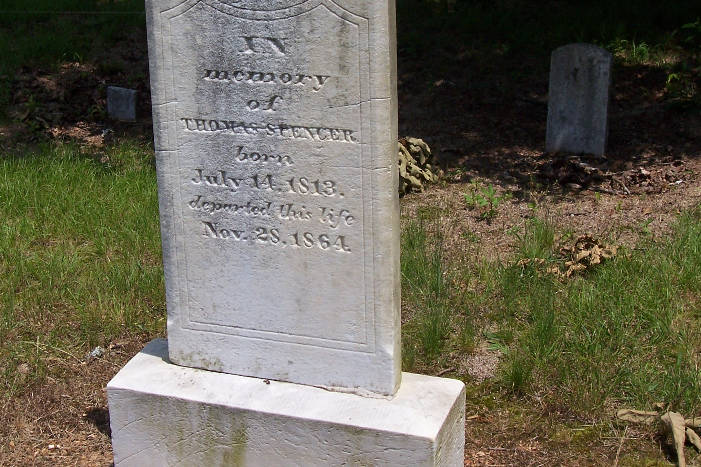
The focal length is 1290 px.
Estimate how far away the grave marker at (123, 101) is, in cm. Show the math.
Opposite edges: (122, 87), (122, 120)
True span across the view ≈ 15.7 cm
Span in the image = 120 - 87 = 33 px
Distance = focal length × true span / span in the image = 1290 × 15.7 / 33 = 613.7 cm
